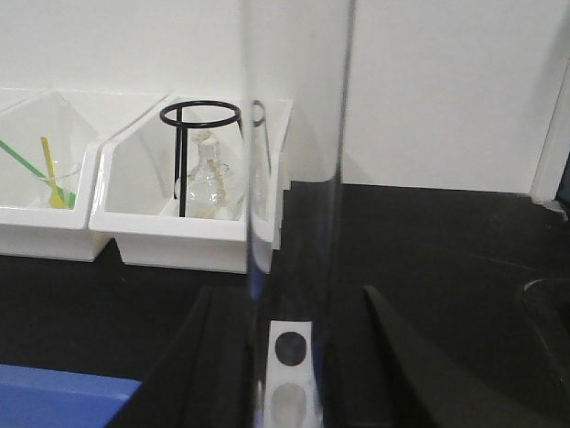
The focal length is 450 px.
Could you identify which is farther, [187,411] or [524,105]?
[524,105]

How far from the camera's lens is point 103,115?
615 mm

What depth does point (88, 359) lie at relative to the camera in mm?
357

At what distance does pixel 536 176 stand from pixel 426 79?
0.20 meters

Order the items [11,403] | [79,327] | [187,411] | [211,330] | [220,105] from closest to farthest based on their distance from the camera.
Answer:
[187,411] → [211,330] → [11,403] → [79,327] → [220,105]

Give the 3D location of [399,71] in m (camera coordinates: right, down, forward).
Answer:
(0.141, -0.174, 0.552)

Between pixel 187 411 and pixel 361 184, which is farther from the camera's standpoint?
pixel 361 184

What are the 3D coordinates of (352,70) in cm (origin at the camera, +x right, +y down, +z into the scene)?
(8.4, -17.9, 55.9)

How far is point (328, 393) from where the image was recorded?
8.6cm

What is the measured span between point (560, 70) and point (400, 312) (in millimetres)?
355

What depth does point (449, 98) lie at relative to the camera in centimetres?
56.0

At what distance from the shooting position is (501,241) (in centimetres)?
52.5

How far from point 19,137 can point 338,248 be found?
37.6cm

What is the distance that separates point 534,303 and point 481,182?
0.22 metres

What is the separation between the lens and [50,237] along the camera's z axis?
0.46 m

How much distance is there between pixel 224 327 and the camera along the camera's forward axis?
9.5cm

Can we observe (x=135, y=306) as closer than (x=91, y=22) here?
Yes

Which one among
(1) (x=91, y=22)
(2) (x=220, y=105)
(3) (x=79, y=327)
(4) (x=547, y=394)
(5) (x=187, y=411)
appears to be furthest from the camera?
(1) (x=91, y=22)

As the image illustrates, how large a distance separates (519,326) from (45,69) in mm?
634

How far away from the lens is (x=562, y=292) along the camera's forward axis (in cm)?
44.3

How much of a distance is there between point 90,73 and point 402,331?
621mm

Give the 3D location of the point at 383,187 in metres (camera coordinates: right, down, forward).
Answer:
(0.139, -0.037, 0.636)

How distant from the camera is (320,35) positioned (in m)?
0.11
